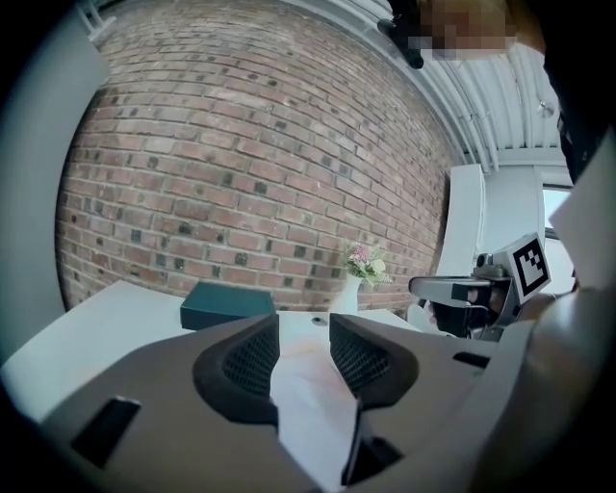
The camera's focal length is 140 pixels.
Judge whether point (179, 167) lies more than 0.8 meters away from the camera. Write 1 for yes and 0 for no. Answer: 0
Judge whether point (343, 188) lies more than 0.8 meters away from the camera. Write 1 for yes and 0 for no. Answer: 0
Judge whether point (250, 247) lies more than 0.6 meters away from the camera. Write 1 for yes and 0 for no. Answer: 0
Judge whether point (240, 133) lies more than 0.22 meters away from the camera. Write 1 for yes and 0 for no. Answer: 1
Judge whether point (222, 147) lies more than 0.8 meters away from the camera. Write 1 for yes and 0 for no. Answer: 0
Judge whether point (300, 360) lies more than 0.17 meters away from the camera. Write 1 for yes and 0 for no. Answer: 1
